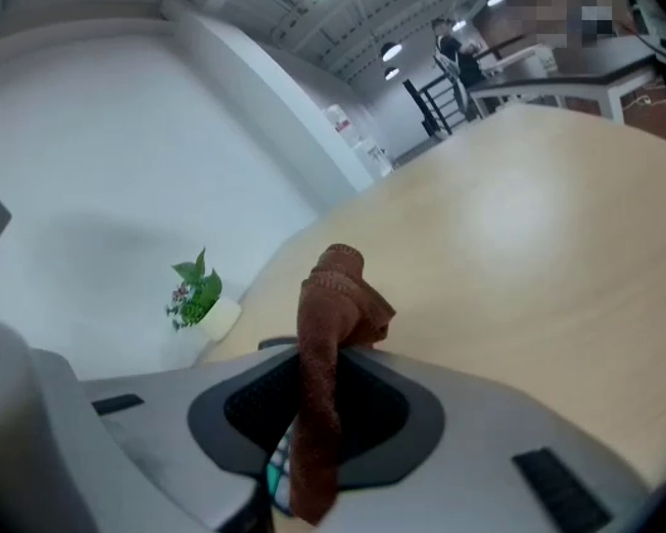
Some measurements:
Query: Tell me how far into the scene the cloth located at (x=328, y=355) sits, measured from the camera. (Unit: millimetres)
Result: 93 mm
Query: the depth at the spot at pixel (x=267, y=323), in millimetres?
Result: 375 mm
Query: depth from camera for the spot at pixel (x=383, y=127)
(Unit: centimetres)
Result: 457.1 cm
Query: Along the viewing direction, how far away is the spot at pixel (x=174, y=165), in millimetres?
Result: 563 mm
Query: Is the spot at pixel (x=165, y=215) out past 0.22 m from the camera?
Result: yes
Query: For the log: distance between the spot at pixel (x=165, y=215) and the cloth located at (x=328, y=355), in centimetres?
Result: 75.9 cm
